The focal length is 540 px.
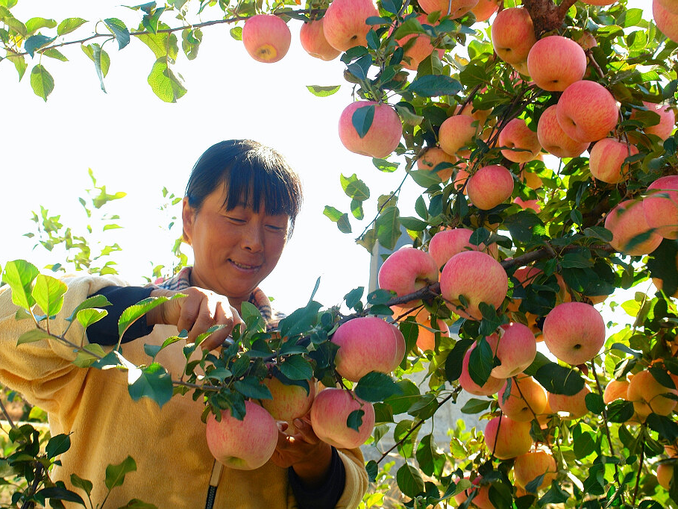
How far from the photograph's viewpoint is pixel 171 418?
1245mm

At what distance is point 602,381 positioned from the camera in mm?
1429

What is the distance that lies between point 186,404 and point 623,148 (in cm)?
105

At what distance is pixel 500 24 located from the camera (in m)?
1.01

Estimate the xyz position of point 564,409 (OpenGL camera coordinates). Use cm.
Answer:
(50, -34, -119)

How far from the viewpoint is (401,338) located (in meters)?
0.94

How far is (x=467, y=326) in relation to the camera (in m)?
0.95

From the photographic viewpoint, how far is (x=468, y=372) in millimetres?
949

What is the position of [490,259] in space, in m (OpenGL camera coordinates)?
(0.24, -0.01, -0.87)

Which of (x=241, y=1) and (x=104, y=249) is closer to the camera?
(x=241, y=1)

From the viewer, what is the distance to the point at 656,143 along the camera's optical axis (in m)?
0.94

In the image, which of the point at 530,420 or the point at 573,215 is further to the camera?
the point at 530,420

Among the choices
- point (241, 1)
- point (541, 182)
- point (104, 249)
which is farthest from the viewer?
point (104, 249)

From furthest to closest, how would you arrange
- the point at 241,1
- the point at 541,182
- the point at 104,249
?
the point at 104,249 → the point at 541,182 → the point at 241,1

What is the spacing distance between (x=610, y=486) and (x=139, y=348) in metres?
1.11

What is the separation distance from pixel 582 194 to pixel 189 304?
0.78 m

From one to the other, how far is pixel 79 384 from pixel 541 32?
1226 millimetres

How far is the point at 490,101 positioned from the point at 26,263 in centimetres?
90

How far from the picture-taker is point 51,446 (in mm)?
937

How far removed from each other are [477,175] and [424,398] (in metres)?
0.47

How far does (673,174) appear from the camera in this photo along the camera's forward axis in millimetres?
942

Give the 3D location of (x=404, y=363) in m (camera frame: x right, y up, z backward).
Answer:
(0.15, -0.25, -1.25)
